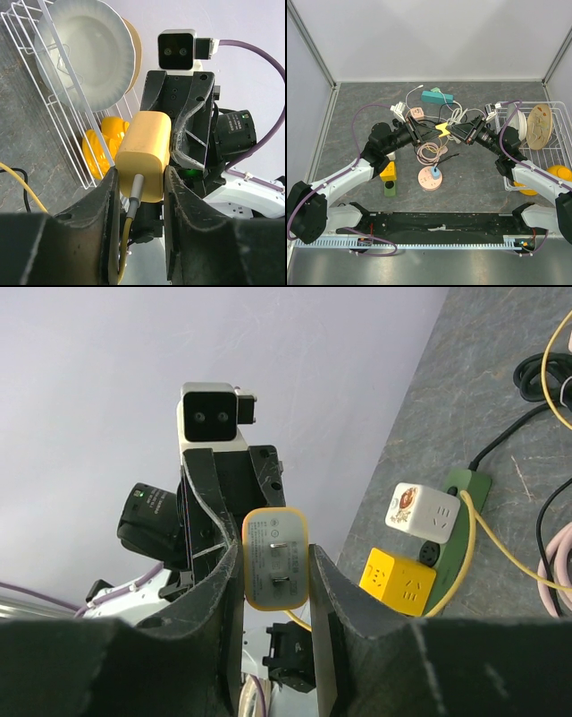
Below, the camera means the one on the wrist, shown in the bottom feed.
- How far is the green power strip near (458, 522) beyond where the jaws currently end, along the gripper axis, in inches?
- ~6.5 in
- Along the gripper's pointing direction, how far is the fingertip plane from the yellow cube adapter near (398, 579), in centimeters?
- ~11.0 cm
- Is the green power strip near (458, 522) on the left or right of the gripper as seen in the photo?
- right
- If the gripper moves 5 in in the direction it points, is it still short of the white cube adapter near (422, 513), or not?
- yes
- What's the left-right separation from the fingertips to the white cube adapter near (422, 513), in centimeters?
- right by 15.8 cm
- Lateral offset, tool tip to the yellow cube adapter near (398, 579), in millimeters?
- right by 132 mm
